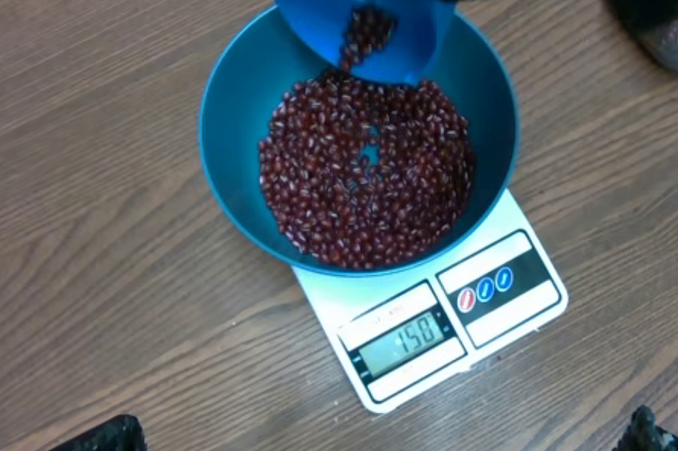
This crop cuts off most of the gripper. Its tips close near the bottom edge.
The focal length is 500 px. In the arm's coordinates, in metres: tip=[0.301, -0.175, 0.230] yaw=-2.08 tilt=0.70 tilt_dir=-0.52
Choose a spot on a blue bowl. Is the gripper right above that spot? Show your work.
Blue bowl: at (268, 61)
Where the gripper would land: (383, 407)
Offset right in the image ≈ -0.071 m
Offset up in the image ≈ 0.200 m
Image right, in the arm's axes = (cos(yaw), sin(yaw)) = (cos(-2.08), sin(-2.08)) = (-0.487, -0.873)
Image up, in the arm's axes = (-sin(yaw), cos(yaw)) = (0.873, -0.487)
Move = offset right · image right + offset up · image up = -0.071 · (-0.487, -0.873) + 0.200 · (0.873, -0.487) = (0.209, -0.035) m
Target = tip + move = (0.301, -0.175) + (0.209, -0.035) = (0.510, -0.210) m
Length of the move = √(0.209² + (-0.035)²) = 0.212 m
Lined up (within 0.02 m)? 0.212 ≥ 0.02, so no
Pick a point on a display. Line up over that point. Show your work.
Display: at (399, 345)
Where the gripper would land: (383, 407)
Offset right in the image ≈ 0.009 m
Offset up in the image ≈ 0.038 m
Image right, in the arm's axes = (cos(yaw), sin(yaw)) = (cos(-2.08), sin(-2.08)) = (-0.487, -0.873)
Image up, in the arm's axes = (-sin(yaw), cos(yaw)) = (0.873, -0.487)
Move = offset right · image right + offset up · image up = 0.009 · (-0.487, -0.873) + 0.038 · (0.873, -0.487) = (0.029, -0.026) m
Target = tip + move = (0.301, -0.175) + (0.029, -0.026) = (0.330, -0.201) m
Length of the move = √(0.029² + (-0.026)²) = 0.039 m
Already lined up (within 0.02 m)? 0.039 ≥ 0.02, so no
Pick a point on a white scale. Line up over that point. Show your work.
White scale: at (420, 321)
Where the gripper would land: (383, 407)
Offset right in the image ≈ 0.023 m
Offset up in the image ≈ 0.054 m
Image right, in the arm's axes = (cos(yaw), sin(yaw)) = (cos(-2.08), sin(-2.08)) = (-0.487, -0.873)
Image up, in the arm's axes = (-sin(yaw), cos(yaw)) = (0.873, -0.487)
Move = offset right · image right + offset up · image up = 0.023 · (-0.487, -0.873) + 0.054 · (0.873, -0.487) = (0.036, -0.046) m
Target = tip + move = (0.301, -0.175) + (0.036, -0.046) = (0.337, -0.221) m
Length of the move = √(0.036² + (-0.046)²) = 0.058 m
Already lined up (within 0.02 m)? 0.058 ≥ 0.02, so no
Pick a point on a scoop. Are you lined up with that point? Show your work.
Scoop: at (321, 38)
Where the gripper would land: (383, 407)
Offset right in the image ≈ -0.036 m
Offset up in the image ≈ 0.193 m
Image right, in the arm's axes = (cos(yaw), sin(yaw)) = (cos(-2.08), sin(-2.08)) = (-0.487, -0.873)
Image up, in the arm's axes = (-sin(yaw), cos(yaw)) = (0.873, -0.487)
Move = offset right · image right + offset up · image up = -0.036 · (-0.487, -0.873) + 0.193 · (0.873, -0.487) = (0.186, -0.063) m
Target = tip + move = (0.301, -0.175) + (0.186, -0.063) = (0.487, -0.238) m
Length of the move = √(0.186² + (-0.063)²) = 0.196 m
Lined up (within 0.02 m)? 0.196 ≥ 0.02, so no
